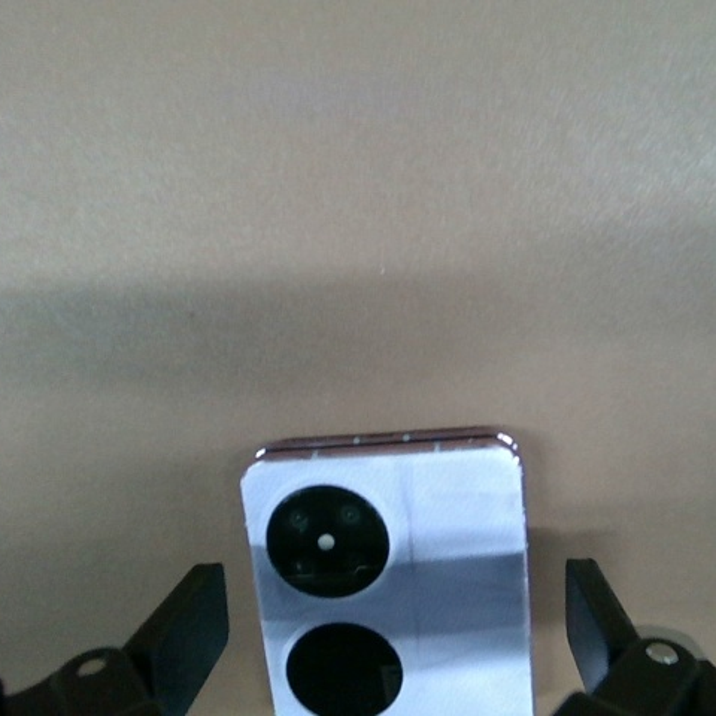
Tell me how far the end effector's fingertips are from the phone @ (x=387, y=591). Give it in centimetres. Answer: approx. 1.6 cm
